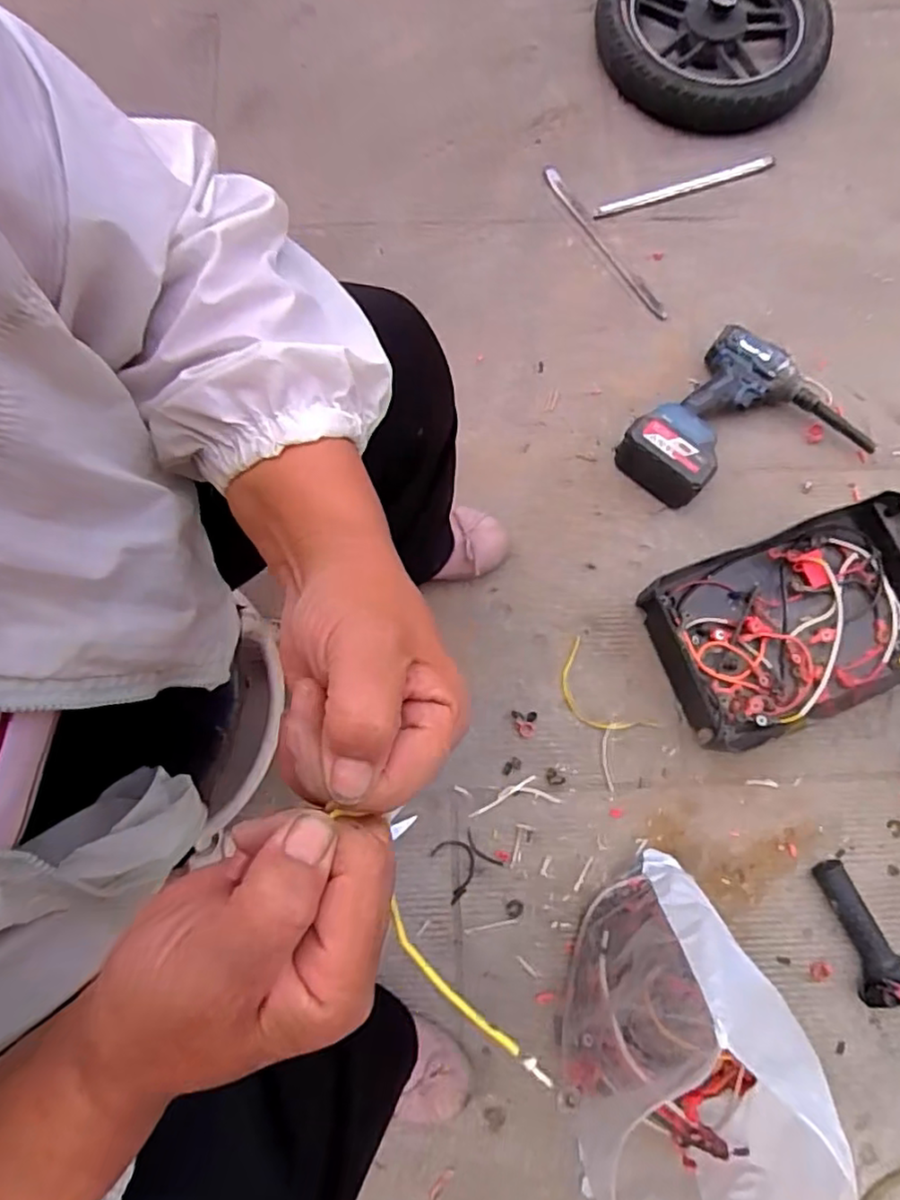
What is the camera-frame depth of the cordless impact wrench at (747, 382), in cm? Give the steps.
Edges: (791, 356), (655, 499)
True span parallel to the image plane ≈ 25.3 cm
Span in the image = √((791 − 655)² + (499 − 356)²) = 197 px
Focal length ≈ 630 px
Depth = focal length × true span / span in the image = 630 × 25.3 / 197 = 80.9 cm
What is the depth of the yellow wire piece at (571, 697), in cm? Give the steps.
Edges: (576, 636), (653, 726)
True span parallel to the image plane ≈ 14.5 cm
Span in the image = √((653 − 576)² + (726 − 636)²) = 118 px
Depth = focal length × true span / span in the image = 630 × 14.5 / 118 = 77.4 cm
